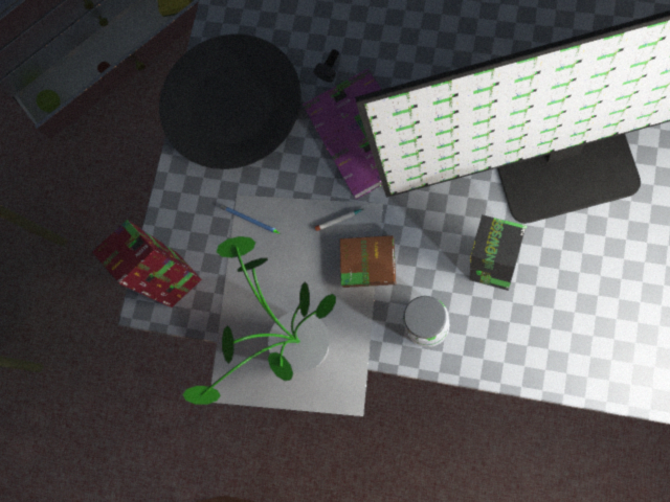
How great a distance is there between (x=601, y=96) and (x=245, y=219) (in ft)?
2.057

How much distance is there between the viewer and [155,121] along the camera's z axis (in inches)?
99.92

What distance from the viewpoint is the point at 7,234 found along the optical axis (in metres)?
2.525

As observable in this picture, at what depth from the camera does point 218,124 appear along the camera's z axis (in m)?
1.459

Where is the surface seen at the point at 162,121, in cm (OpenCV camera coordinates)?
(-30.6, -23.0, 145.8)

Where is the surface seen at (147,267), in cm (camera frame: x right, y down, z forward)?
(-27.7, 2.4, 121.2)

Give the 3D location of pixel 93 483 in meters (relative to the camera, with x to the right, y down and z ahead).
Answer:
(-0.676, 0.653, 2.306)

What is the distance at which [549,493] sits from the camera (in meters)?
2.111

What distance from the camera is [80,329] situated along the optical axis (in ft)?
7.934

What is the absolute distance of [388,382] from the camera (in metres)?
2.243

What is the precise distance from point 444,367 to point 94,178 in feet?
5.185

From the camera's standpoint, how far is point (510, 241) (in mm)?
1148

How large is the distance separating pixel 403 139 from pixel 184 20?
5.089ft

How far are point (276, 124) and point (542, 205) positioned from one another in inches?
18.96

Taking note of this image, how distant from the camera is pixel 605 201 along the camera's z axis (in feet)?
4.313

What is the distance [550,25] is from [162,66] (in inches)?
59.01

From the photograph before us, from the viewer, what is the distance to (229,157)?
1430 mm
